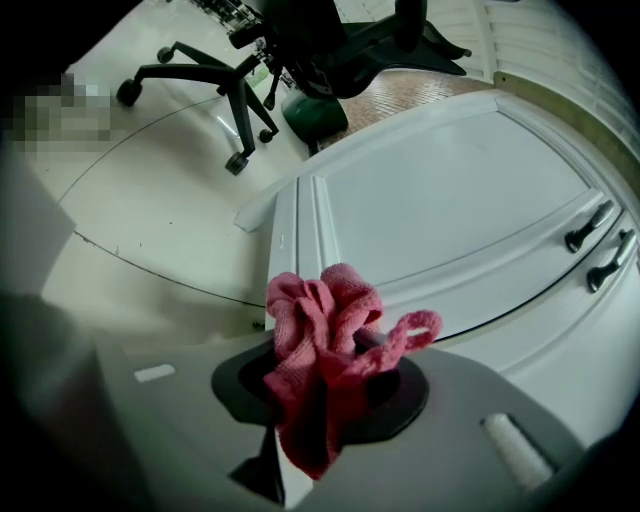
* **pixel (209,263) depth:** 0.268 metres
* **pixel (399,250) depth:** 0.123 metres
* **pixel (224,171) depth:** 0.375 metres
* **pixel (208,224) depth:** 0.292 metres
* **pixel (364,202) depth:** 0.167 metres
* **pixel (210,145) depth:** 0.346 metres
